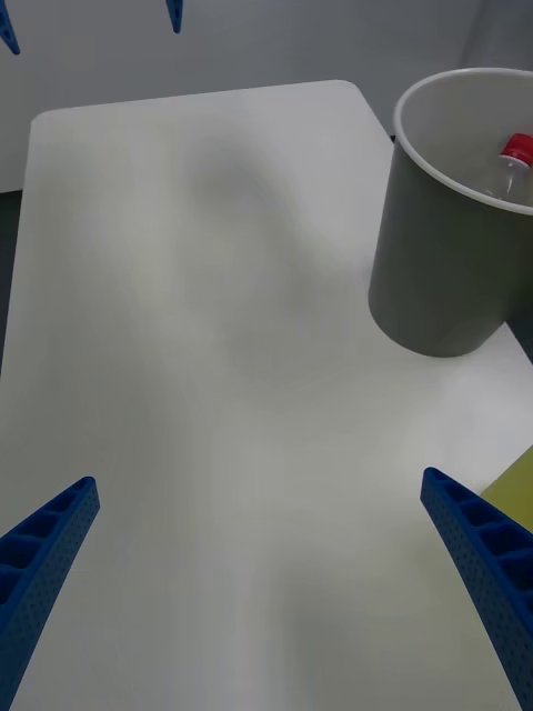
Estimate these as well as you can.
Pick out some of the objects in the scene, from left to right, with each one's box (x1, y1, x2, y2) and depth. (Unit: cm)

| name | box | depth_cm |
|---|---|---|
| gray trash bin | [369, 69, 533, 357] | 37.5 |
| plastic bottle | [469, 133, 533, 204] | 44.7 |

